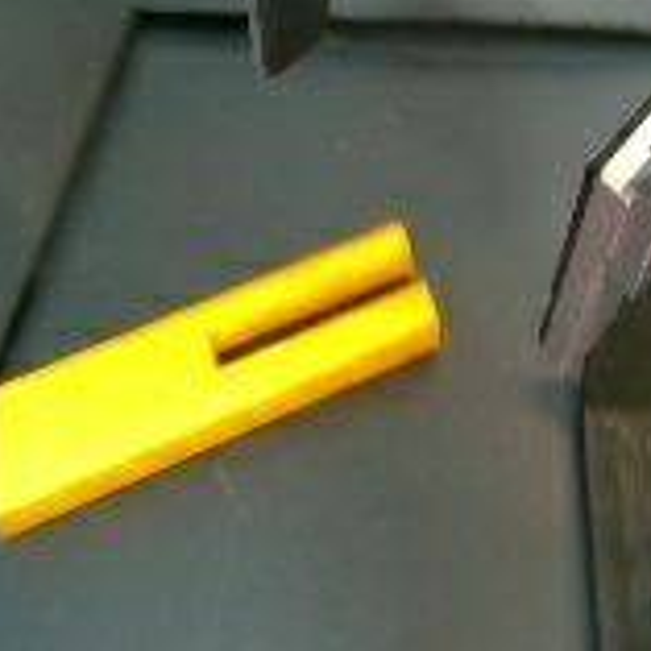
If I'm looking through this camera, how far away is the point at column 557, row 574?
19.2 cm

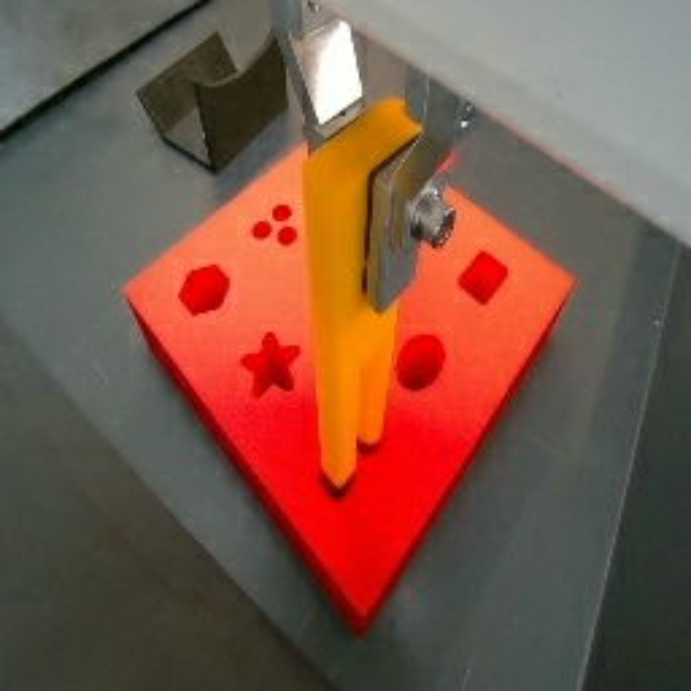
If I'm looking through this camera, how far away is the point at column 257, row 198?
33.7 cm

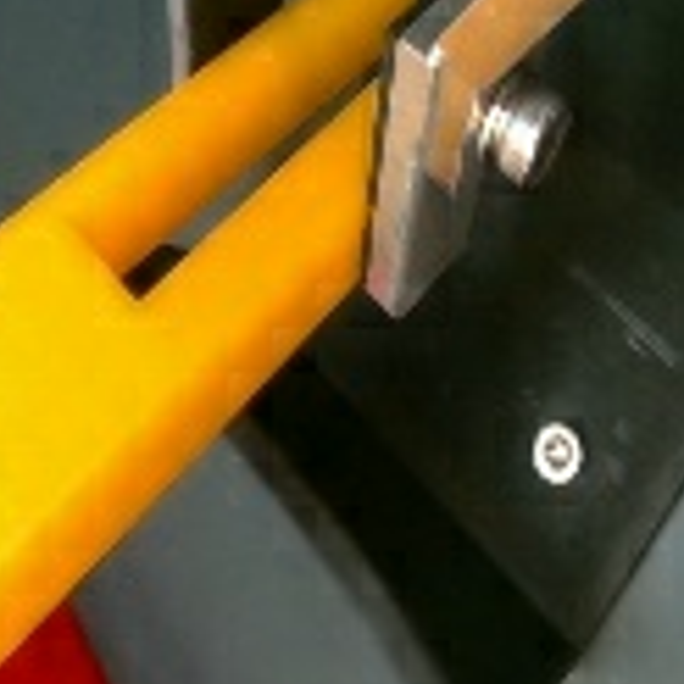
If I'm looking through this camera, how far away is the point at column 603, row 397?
19.4 cm

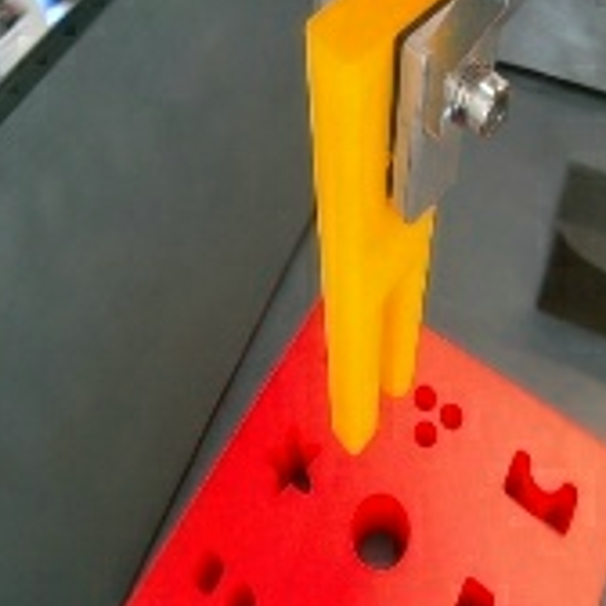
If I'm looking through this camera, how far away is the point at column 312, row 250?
51.2 cm

